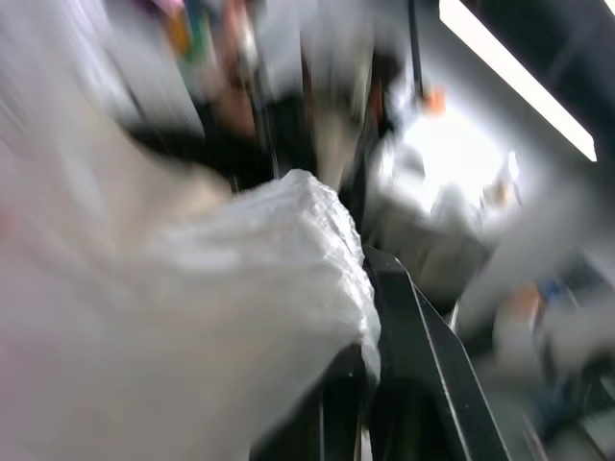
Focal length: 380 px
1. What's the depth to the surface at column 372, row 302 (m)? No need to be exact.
0.07
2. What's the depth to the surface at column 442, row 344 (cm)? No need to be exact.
6
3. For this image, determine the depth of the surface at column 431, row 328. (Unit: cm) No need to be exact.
6
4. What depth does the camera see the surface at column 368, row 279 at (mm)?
69
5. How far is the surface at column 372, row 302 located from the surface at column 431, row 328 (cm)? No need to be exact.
1
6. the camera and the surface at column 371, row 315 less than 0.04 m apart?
no
